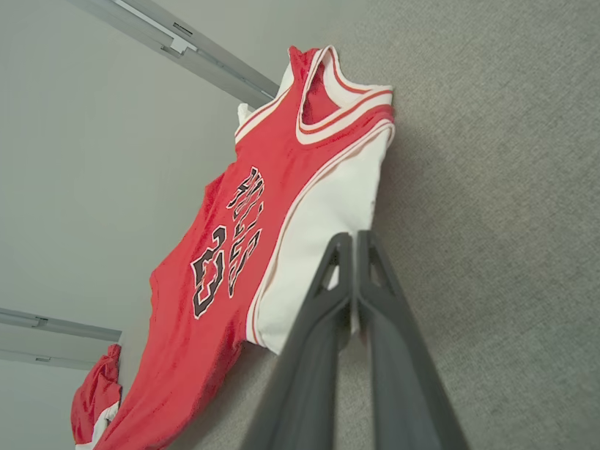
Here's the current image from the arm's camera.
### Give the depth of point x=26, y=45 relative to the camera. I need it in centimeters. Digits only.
61.7

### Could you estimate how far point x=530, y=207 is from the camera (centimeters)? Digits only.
15.9

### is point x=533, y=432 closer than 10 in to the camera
yep

